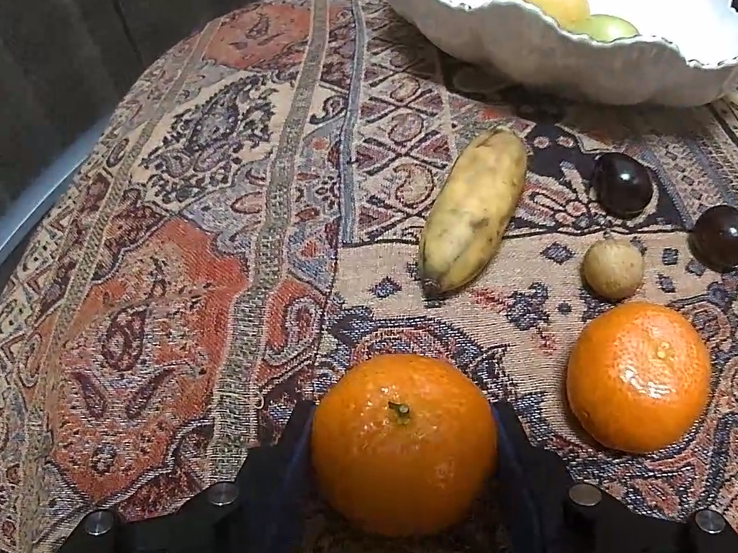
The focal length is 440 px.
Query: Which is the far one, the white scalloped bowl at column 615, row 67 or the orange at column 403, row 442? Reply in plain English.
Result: Of the white scalloped bowl at column 615, row 67 and the orange at column 403, row 442, the one sitting further away is the white scalloped bowl.
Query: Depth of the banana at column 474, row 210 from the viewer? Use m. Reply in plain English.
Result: The distance between the lens and the banana at column 474, row 210 is 0.151 m.
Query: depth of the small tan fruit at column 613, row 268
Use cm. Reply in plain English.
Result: Measured from the camera, the small tan fruit at column 613, row 268 is 14.2 cm away.
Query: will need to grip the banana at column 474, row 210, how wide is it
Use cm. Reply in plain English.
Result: For the banana at column 474, row 210, the width is 2.8 cm.
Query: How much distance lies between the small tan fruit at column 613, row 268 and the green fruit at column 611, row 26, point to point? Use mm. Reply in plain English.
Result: The distance from the small tan fruit at column 613, row 268 to the green fruit at column 611, row 26 is 155 mm.
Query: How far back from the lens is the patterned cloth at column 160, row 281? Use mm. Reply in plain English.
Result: The distance between the lens and the patterned cloth at column 160, row 281 is 168 mm.
